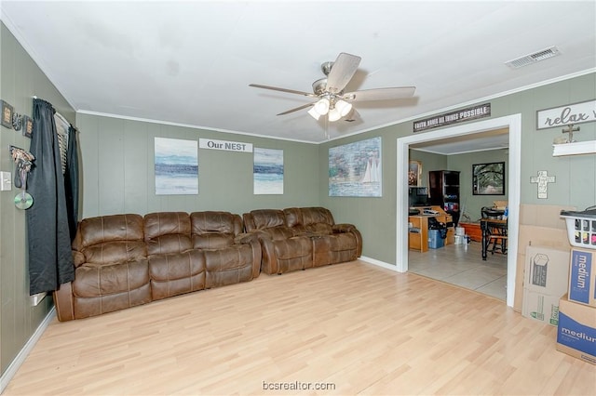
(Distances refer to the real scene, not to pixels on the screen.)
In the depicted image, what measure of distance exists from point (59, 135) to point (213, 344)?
2.81m

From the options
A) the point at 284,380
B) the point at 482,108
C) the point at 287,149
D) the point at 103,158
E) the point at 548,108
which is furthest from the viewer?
the point at 287,149

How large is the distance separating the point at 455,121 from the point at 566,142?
119cm

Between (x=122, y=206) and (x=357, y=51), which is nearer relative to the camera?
(x=357, y=51)

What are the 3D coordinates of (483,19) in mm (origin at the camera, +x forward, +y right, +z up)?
(1749, 1286, 1241)

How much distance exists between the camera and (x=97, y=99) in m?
3.25

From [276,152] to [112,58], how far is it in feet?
11.2

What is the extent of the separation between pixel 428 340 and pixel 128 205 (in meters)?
4.38

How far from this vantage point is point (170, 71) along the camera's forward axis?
2471 mm

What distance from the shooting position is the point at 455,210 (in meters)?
7.46

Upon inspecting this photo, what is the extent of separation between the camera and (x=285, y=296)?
10.8ft

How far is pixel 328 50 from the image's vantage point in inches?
83.3

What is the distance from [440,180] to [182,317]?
7.16 meters

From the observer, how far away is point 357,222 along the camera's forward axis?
16.7ft

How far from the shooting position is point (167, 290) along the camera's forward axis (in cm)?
314

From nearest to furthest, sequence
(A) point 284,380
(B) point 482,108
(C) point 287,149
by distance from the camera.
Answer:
(A) point 284,380 < (B) point 482,108 < (C) point 287,149

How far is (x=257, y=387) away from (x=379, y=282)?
253 centimetres

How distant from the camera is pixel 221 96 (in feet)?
10.3

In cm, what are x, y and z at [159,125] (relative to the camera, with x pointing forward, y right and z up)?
(421, -231, 122)

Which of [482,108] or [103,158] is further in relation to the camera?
[103,158]

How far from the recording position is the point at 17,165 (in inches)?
75.9

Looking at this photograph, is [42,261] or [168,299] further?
[168,299]

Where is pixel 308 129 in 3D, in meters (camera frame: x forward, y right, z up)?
(4.77, 0.20, 1.29)
